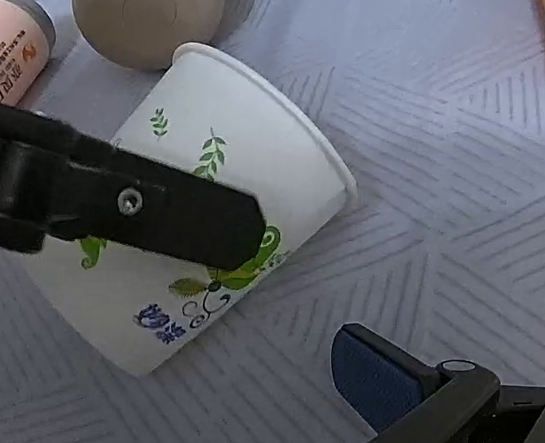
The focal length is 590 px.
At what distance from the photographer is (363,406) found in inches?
4.94

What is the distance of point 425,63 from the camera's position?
23.7 cm

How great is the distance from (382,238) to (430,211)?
18 mm

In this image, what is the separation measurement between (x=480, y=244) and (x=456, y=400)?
0.098 m

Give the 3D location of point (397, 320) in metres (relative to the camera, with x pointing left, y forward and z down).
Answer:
(-0.037, 0.168, 0.028)

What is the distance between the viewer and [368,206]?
199mm

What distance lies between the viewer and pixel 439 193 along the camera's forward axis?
0.193 meters

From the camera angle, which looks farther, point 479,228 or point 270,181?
point 479,228

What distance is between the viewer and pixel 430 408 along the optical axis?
83 mm

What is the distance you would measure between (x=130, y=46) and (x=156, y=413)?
7.21 inches

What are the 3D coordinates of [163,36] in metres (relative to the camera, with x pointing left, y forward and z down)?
(0.051, 0.276, -0.090)

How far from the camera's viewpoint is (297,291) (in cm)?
18.7

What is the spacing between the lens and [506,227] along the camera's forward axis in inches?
6.90

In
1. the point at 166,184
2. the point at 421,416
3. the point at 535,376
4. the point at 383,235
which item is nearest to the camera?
the point at 421,416

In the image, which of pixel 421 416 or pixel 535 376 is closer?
pixel 421 416

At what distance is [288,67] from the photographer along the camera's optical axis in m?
0.264

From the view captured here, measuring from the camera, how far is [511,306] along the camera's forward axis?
6.23 inches

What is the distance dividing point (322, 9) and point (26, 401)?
227mm

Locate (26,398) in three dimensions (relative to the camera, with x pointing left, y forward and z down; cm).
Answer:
(8.4, 18.9, 6.4)

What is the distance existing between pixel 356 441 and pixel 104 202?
3.67 inches

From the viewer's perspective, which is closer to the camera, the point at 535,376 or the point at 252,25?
the point at 535,376

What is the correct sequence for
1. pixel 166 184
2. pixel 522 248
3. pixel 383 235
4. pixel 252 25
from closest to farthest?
pixel 166 184 < pixel 522 248 < pixel 383 235 < pixel 252 25

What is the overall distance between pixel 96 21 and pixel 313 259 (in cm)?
16.3
